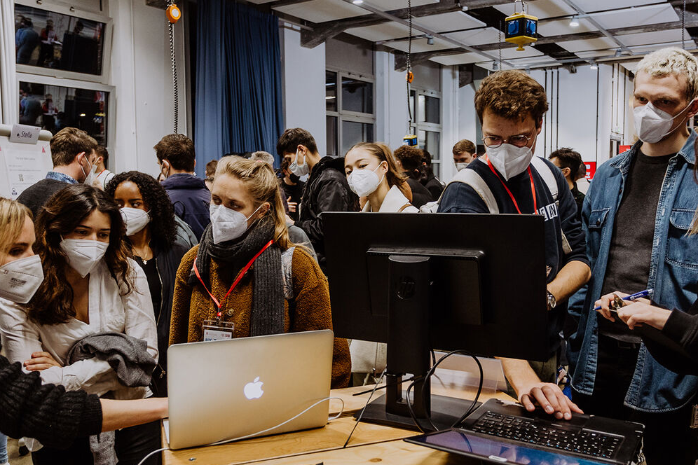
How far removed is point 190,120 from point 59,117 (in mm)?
1238

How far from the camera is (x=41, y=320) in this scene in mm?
1863

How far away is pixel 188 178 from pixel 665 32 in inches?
293

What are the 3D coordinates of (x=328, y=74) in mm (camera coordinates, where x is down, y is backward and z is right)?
(-2110, -8645, -273)

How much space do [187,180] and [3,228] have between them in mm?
1945

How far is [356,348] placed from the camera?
2278 mm

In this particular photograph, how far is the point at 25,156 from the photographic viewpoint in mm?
3934

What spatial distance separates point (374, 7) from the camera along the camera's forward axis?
7.20 metres

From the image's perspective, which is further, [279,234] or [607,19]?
[607,19]

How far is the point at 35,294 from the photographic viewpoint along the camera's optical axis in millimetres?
1840

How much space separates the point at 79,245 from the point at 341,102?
719 cm

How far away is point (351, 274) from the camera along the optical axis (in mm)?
1516

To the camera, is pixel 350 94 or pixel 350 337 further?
pixel 350 94

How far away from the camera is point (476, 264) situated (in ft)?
4.40

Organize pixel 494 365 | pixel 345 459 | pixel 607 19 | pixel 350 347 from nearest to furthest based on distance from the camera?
1. pixel 345 459
2. pixel 494 365
3. pixel 350 347
4. pixel 607 19

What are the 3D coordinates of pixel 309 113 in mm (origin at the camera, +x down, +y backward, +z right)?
(-1431, -7749, -473)

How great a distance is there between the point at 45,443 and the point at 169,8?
3428 millimetres

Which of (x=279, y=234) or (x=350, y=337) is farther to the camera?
(x=279, y=234)

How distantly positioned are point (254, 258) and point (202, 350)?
69 cm

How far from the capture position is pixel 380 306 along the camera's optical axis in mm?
1485

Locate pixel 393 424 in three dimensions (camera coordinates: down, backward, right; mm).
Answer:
(467, -1525, 108)

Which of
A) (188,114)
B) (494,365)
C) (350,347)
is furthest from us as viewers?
(188,114)

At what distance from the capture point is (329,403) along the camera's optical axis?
1.59 m
